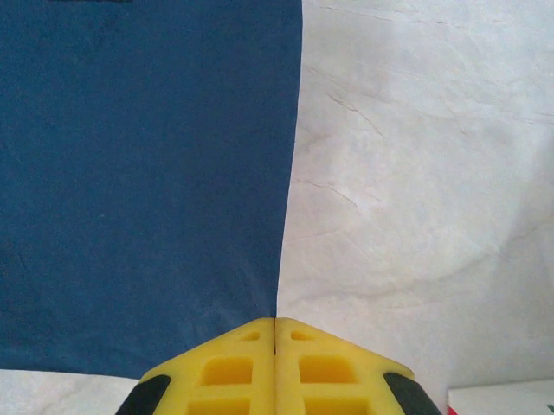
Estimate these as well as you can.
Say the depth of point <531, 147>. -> 25.8 cm
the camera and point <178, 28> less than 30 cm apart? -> Yes
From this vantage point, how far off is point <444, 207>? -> 25.5 cm
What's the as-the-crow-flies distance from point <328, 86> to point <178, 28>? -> 11.0 cm
